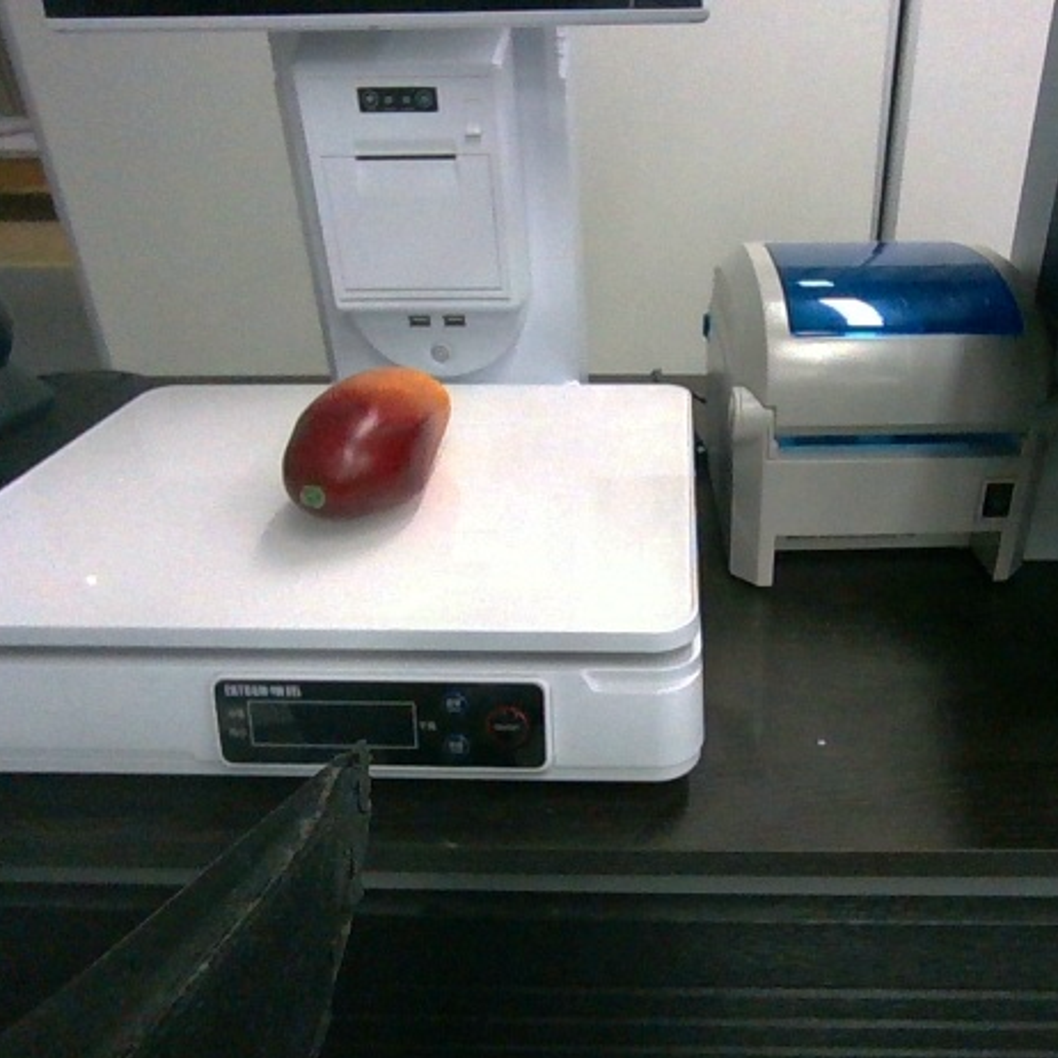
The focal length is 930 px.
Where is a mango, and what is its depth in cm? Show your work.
Position in the image: (365, 443)
Opposite edges: (299, 418), (435, 466)
Size in the image = sqrt((435 - 299)**2 + (466 - 418)**2) = 144 px
Actual size ~ 6.3 cm
Depth = focal length * actual size / size in the image = 930 * 6.3 / 144 = 40.7 cm
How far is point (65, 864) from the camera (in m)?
0.38
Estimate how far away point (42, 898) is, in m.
0.39
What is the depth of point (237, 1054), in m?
0.07
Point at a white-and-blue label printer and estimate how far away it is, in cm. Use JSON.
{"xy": [885, 401], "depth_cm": 48.7}
